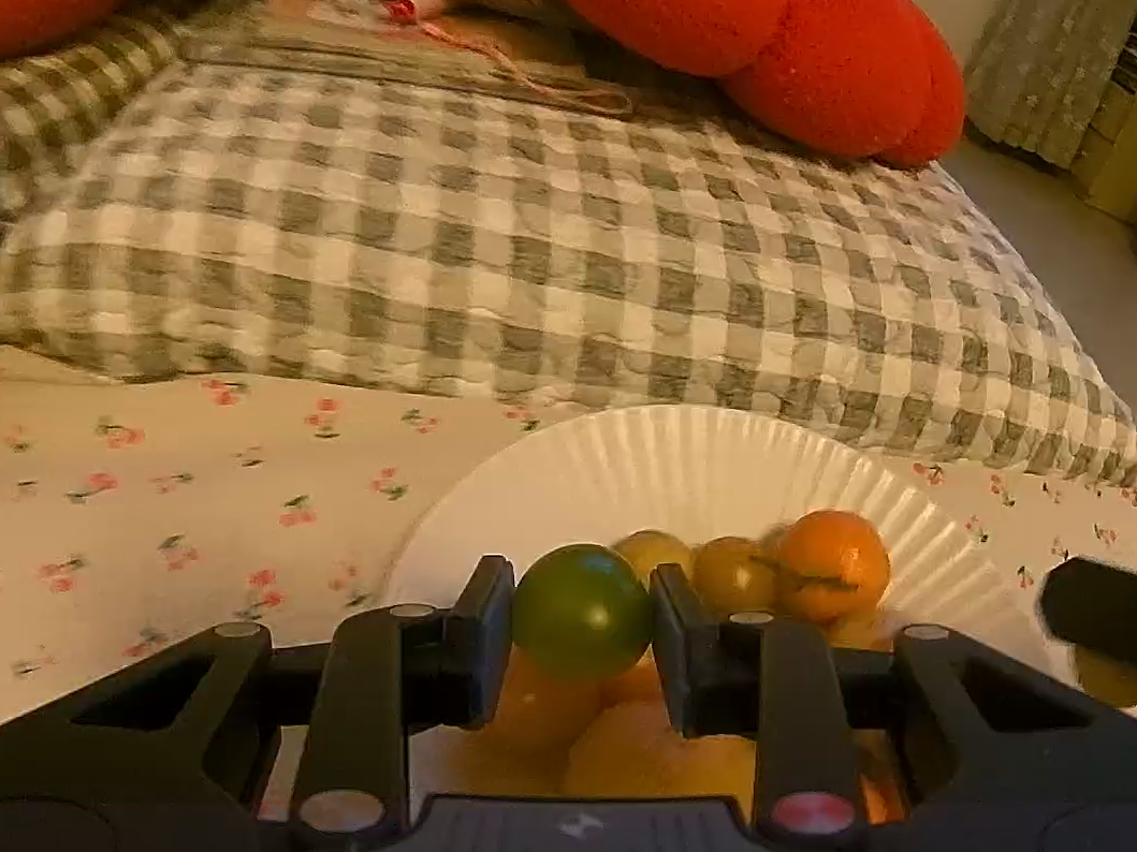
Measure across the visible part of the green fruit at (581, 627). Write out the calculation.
Real size ~ 2.5 cm
Edges: (581, 544), (581, 677)
Size in the image = 677 - 544 = 133 px
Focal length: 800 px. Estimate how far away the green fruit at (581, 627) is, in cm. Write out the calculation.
Distance from the camera = focal length * real size / size in the image = 800 * 2.5 / 133 = 15.0 cm
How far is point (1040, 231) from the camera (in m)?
1.66
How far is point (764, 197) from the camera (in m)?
0.36
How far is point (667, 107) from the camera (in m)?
0.42
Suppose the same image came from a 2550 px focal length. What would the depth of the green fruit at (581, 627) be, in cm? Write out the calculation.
Distance from the camera = focal length * real size / size in the image = 2550 * 2.5 / 133 = 47.9 cm
